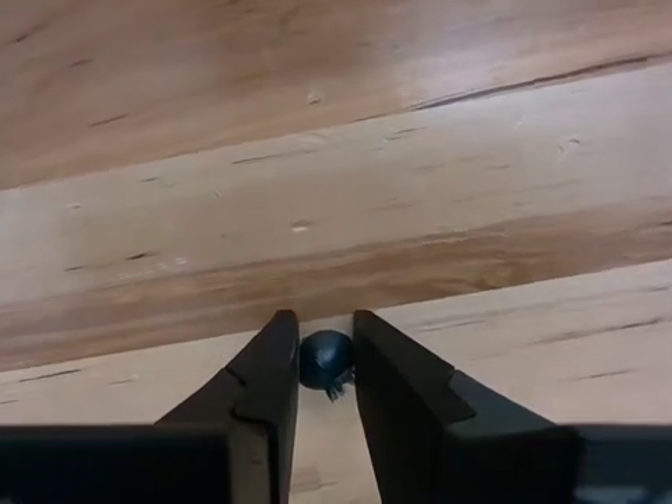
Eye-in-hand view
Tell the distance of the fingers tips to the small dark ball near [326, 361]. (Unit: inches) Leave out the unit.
0.3
